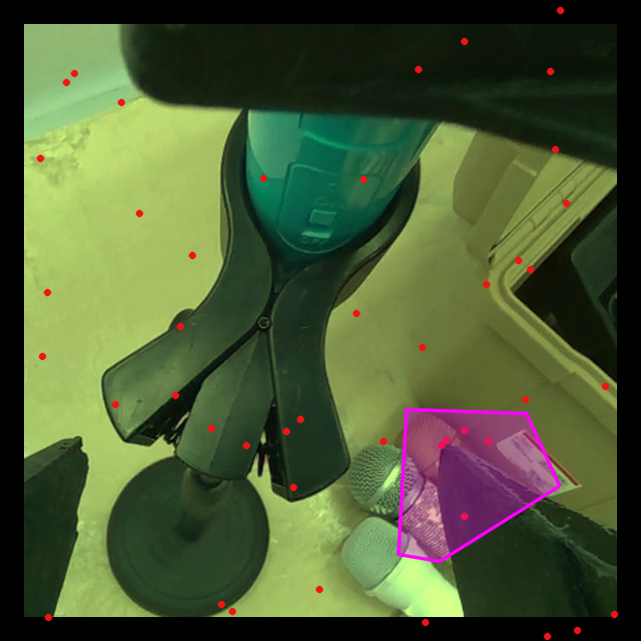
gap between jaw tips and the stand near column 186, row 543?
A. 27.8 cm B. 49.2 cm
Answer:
A
